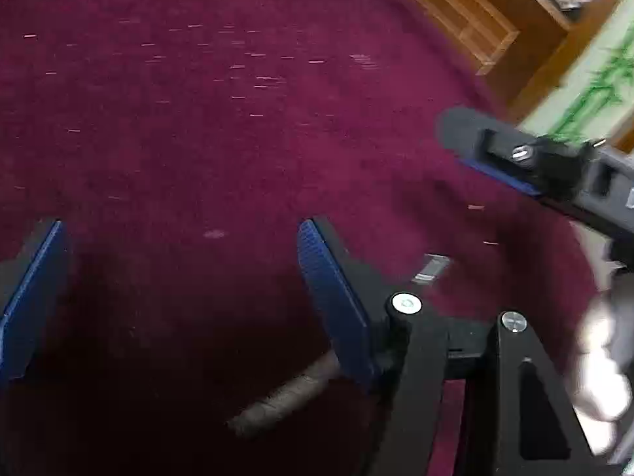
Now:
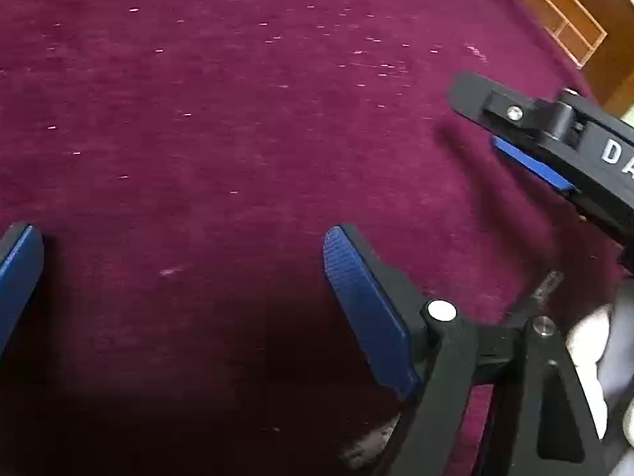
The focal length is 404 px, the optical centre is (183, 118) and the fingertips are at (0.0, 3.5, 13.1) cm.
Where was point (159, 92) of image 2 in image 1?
[49, 111]
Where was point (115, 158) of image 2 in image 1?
[11, 172]
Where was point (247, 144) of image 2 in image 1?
[127, 155]
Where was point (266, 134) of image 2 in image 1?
[146, 146]
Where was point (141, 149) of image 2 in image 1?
[33, 163]
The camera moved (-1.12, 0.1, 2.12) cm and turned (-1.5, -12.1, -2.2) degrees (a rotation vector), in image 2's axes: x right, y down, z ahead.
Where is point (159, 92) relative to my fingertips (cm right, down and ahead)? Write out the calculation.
In image 1: (49, 111)
Lens distortion: too large to triangulate
Depth ≈ 16.1 cm
Right of the camera = (x − centre x) × depth / focal length = (159 − 183) × 16.1 / 404 = -1.0 cm
Down from the camera = (y − centre y) × depth / focal length = (92 − 118) × 16.1 / 404 = -1.0 cm
From the fingertips = (right, down, depth) − fingertips = (-1.0, -1.0, 16.1) − (0.0, 3.5, 13.1) = (-1.0, -4.5, 3.0) cm
Is that point where the fingertips would close? no
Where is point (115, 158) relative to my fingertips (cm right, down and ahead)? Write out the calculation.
In image 1: (11, 172)
Lens distortion: too large to triangulate
Depth ≈ 14.0 cm
Right of the camera = (x − centre x) × depth / focal length = (115 − 183) × 14.0 / 404 = -2.4 cm
Down from the camera = (y − centre y) × depth / focal length = (158 − 118) × 14.0 / 404 = 1.4 cm
From the fingertips = (right, down, depth) − fingertips = (-2.4, 1.4, 14.0) − (0.0, 3.5, 13.1) = (-2.4, -2.1, 0.9) cm
Is that point where the fingertips would close? maybe
